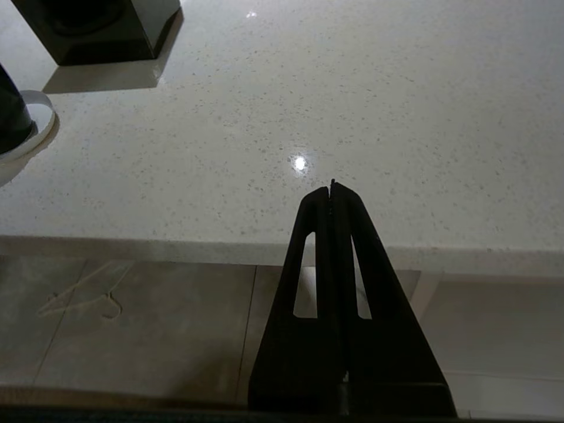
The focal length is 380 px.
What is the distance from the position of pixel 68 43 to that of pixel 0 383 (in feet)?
3.860

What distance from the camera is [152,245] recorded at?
31.3 centimetres

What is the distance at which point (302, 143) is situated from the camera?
34.6 cm

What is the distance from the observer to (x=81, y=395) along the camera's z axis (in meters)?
1.104

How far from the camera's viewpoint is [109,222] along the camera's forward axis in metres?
0.327

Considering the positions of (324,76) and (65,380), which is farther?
(65,380)

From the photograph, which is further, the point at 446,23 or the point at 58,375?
the point at 58,375

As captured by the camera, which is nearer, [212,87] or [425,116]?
[425,116]

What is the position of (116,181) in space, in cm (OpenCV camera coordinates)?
(-15.2, -2.7, 35.3)

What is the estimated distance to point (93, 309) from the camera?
1.226 metres

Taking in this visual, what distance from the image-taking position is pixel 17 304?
128.0 cm

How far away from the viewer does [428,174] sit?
0.307 meters

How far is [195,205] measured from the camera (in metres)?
0.323

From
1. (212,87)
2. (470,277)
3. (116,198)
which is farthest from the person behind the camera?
(212,87)

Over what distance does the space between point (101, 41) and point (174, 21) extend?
0.097m

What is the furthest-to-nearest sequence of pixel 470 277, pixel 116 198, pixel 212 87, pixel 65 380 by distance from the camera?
pixel 65 380 → pixel 212 87 → pixel 116 198 → pixel 470 277

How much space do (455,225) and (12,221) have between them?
0.373 metres

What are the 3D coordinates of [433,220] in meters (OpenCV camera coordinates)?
(0.116, 0.006, 0.283)

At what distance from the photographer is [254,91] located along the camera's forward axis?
1.293 feet

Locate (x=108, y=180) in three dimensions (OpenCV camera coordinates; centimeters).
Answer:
(-15.9, -2.9, 35.6)

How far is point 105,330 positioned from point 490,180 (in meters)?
1.200

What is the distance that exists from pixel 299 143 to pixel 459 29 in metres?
0.231

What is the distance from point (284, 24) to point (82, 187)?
0.945 feet
